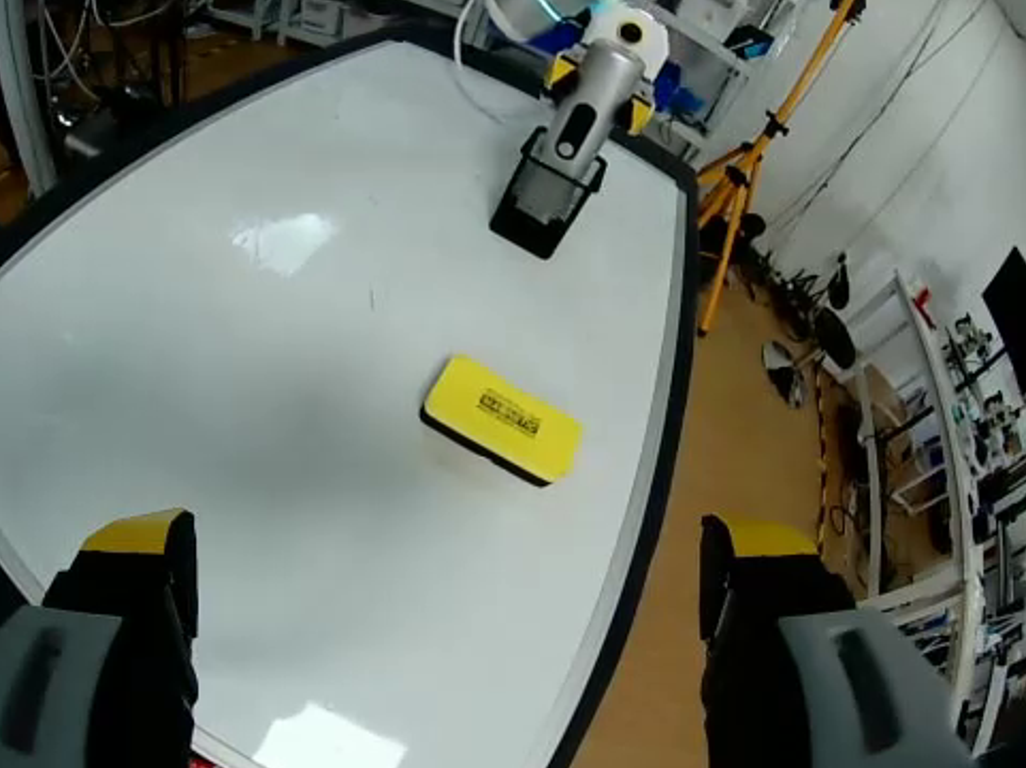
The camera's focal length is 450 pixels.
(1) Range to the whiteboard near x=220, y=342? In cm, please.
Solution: 29.9
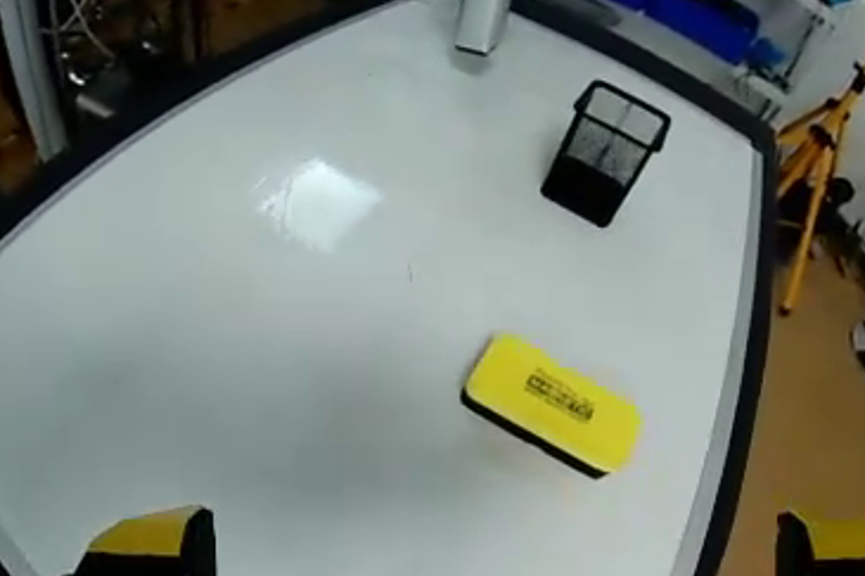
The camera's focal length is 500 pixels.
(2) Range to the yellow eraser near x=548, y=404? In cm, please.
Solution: 29.9
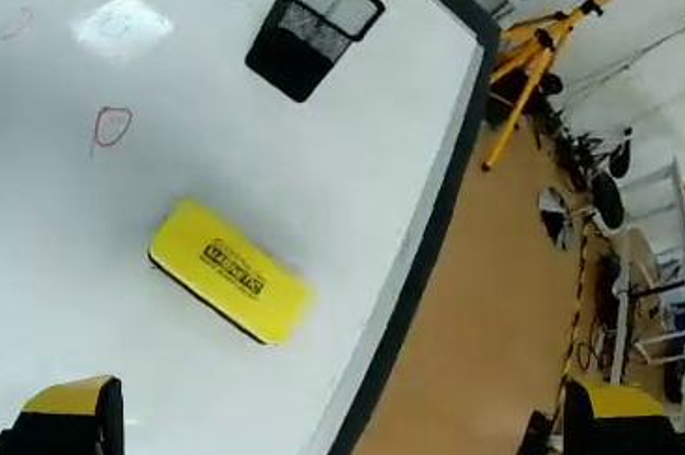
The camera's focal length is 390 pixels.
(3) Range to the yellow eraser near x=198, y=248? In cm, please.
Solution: 24.1
